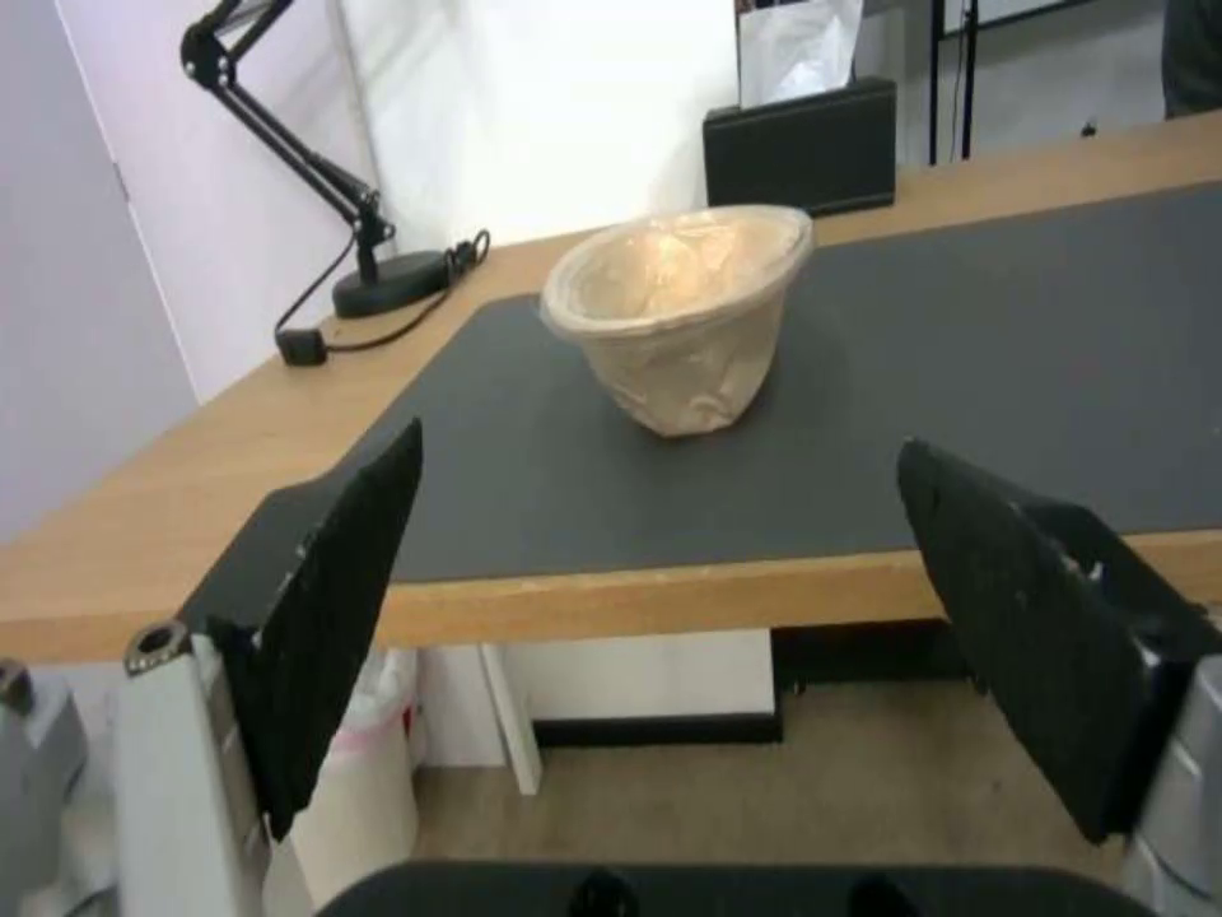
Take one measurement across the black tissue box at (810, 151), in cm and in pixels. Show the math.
Physical size ≈ 19.6 cm
Edge pixels: (706, 166), (895, 139)
Size in the image = √((895 - 706)² + (166 - 139)²) = 191 px
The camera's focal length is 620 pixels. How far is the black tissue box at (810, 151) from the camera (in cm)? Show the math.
Depth = focal length · physical size / size in the image = 620 · 19.6 / 191 = 63.6 cm
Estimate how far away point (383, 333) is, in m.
0.648
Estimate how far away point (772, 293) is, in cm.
29.5
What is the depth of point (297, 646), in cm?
8.4
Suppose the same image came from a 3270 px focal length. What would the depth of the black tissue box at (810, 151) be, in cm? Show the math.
Depth = focal length · physical size / size in the image = 3270 · 19.6 / 191 = 335.6 cm
